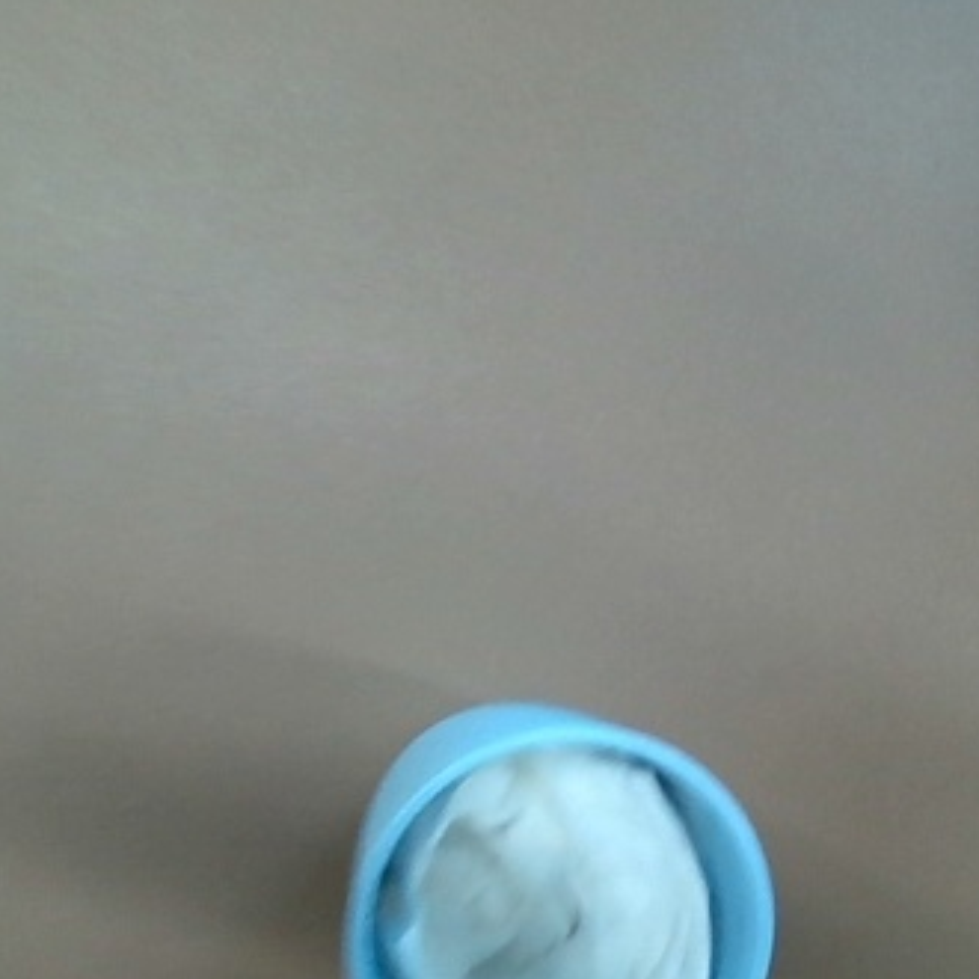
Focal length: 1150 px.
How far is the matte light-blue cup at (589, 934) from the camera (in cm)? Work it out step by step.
True size ≈ 8.8 cm
Edges: (351, 898), (768, 961)
Size in pixels = √((768 − 351)² + (961 − 898)²) = 422 px
Distance from the camera = focal length × true size ÷ size in pixels = 1150 × 8.8 ÷ 422 = 24.0 cm
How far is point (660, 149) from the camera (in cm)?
29.7
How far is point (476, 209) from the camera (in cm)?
29.5
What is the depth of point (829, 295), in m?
0.304
